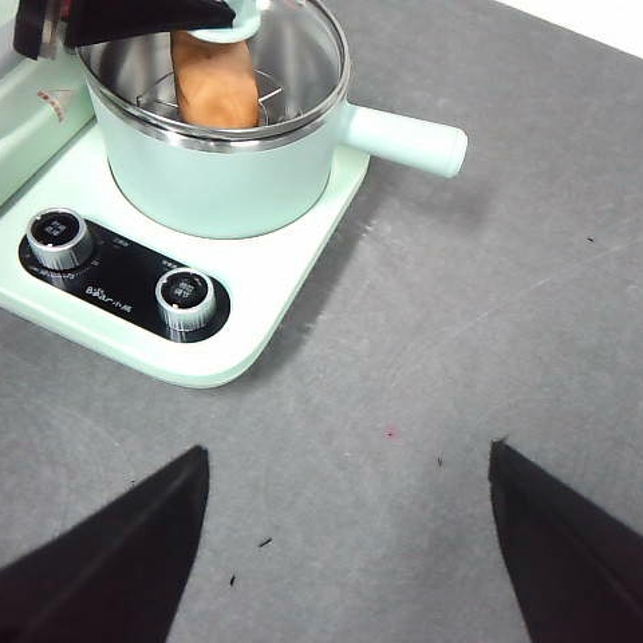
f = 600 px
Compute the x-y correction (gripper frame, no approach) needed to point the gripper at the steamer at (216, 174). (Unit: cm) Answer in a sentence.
The gripper should go 7.6 cm to the left and 2.4 cm up.
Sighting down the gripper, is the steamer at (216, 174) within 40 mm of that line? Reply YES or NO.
NO.
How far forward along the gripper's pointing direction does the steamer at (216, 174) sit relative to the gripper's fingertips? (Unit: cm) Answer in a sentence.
Only counting the approach direction, the steamer at (216, 174) is forward of the fingertip plane by 24.7 cm.
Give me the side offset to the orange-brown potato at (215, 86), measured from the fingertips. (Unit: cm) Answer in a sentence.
To be in line with the orange-brown potato at (215, 86), the fingertips should slide 7.9 cm to the left.
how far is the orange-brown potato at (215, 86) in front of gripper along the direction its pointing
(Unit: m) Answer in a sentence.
Depth-wise, along the approach, the orange-brown potato at (215, 86) lies in front of the fingers by 0.280 m.
